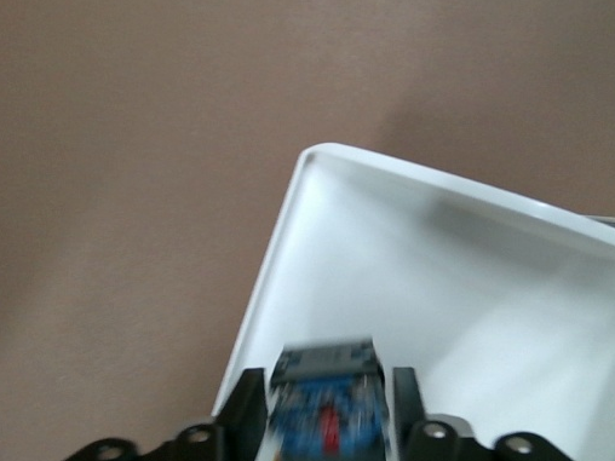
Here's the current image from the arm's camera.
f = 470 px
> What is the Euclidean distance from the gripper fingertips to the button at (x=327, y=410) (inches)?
Around 1.1 in
